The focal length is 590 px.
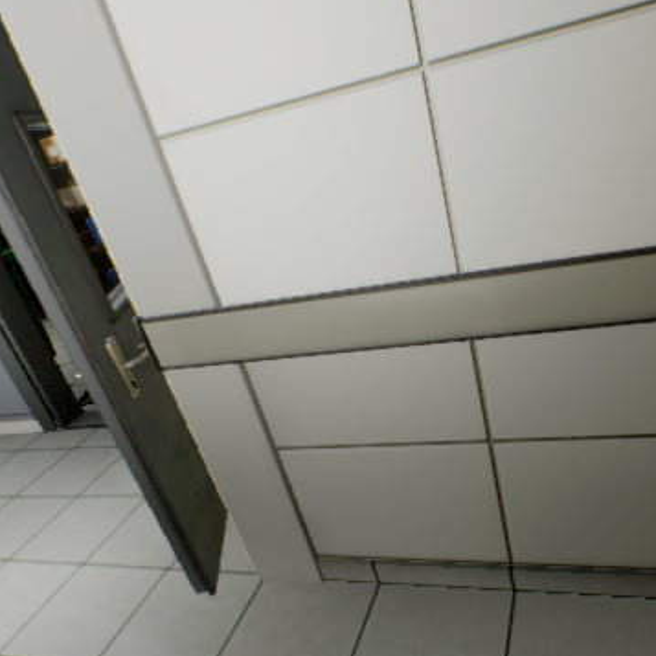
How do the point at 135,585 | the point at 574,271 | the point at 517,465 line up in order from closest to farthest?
the point at 574,271
the point at 517,465
the point at 135,585

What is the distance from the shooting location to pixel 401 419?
1.78m

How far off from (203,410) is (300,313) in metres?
0.57

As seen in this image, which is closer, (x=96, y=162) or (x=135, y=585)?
(x=96, y=162)

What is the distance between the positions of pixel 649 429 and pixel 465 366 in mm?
523

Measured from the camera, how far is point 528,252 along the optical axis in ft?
4.72

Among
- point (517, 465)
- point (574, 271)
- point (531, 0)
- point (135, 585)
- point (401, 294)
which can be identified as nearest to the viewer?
point (531, 0)

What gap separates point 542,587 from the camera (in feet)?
5.98

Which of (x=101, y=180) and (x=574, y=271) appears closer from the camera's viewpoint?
(x=574, y=271)

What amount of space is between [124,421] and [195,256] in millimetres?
636

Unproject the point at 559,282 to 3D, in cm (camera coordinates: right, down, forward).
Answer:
(56, -10, 139)

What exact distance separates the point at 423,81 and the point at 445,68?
5 cm

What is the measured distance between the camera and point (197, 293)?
181cm

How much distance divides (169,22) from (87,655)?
2.14 metres

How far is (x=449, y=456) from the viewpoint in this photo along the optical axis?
1.77 m

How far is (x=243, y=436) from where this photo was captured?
1996 mm

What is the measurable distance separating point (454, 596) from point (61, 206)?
6.02ft

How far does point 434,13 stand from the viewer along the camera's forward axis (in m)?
1.32

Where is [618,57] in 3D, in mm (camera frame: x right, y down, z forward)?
(594, -540, 1225)

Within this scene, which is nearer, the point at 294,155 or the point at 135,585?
the point at 294,155

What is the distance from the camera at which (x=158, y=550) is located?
8.80ft

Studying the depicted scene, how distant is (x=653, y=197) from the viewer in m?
1.29

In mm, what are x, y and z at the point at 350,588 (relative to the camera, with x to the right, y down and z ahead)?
(86, 987, 2107)
